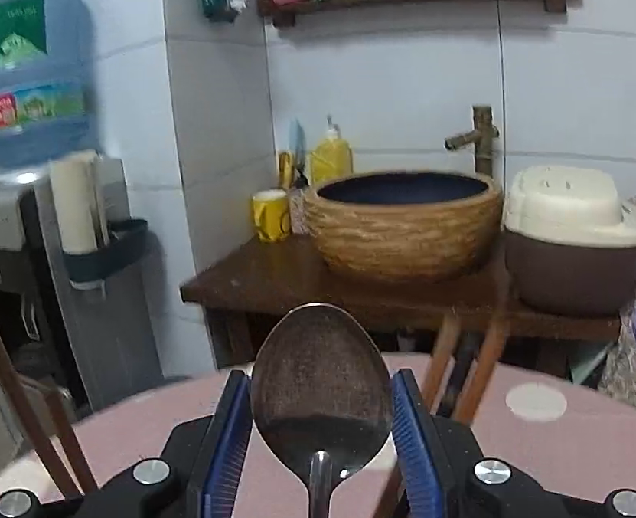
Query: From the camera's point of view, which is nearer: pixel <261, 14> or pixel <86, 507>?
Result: pixel <86, 507>
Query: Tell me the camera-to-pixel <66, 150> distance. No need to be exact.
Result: 85 centimetres
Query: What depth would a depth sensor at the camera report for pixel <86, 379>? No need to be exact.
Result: 87 centimetres
